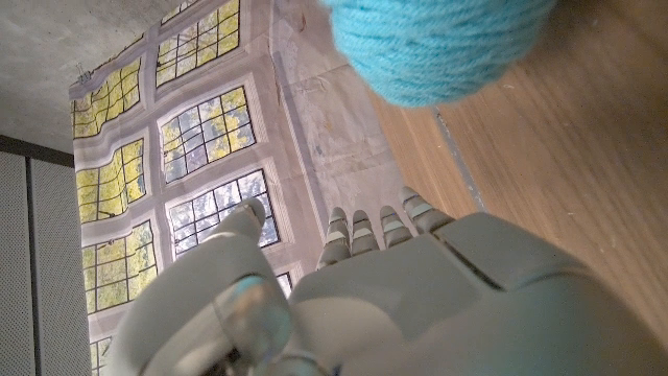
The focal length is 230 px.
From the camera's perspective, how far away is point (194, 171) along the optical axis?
59.8 cm

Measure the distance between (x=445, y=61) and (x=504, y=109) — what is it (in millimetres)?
108

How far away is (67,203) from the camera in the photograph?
1.179m

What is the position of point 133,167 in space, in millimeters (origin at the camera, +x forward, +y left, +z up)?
(652, 549, 67)

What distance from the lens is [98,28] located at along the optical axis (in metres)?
0.829

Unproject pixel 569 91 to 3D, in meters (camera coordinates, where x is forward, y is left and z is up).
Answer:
(0.117, -0.121, 0.048)

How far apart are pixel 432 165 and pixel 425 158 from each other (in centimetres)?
2.0

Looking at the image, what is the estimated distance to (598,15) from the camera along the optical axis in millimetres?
96

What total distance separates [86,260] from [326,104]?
74.4 cm

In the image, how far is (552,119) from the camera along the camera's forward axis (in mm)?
131

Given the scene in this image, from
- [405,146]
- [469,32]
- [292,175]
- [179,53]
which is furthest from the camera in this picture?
[179,53]

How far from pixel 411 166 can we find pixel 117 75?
94.2 centimetres

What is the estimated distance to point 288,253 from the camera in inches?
20.10

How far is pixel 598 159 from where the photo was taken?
0.115 metres

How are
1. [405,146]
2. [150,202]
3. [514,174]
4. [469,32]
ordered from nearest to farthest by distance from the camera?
[469,32]
[514,174]
[405,146]
[150,202]

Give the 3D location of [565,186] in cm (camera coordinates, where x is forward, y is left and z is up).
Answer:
(13.8, -14.0, 0.4)

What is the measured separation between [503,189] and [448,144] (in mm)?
82

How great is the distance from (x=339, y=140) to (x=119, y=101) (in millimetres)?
721

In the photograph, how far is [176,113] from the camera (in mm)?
644

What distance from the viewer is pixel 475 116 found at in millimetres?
196

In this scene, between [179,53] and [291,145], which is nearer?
[291,145]

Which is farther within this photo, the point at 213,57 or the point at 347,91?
the point at 213,57

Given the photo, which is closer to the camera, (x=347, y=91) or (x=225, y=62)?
(x=347, y=91)
